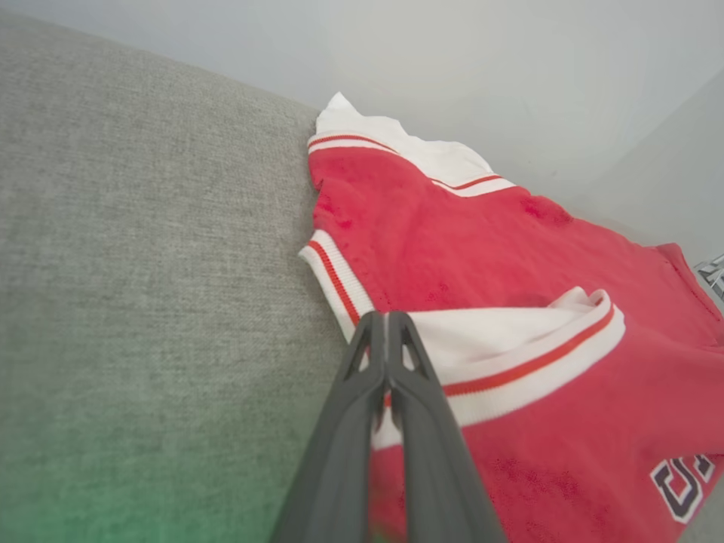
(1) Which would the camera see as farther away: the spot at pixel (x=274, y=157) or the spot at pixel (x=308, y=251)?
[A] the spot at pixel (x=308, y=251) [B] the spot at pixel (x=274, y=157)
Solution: B
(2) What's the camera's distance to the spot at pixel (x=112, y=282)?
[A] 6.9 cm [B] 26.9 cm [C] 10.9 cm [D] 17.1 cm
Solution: C
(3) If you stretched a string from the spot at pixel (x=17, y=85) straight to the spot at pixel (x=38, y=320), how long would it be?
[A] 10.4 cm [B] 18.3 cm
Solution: A
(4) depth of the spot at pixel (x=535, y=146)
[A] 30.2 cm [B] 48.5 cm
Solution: B
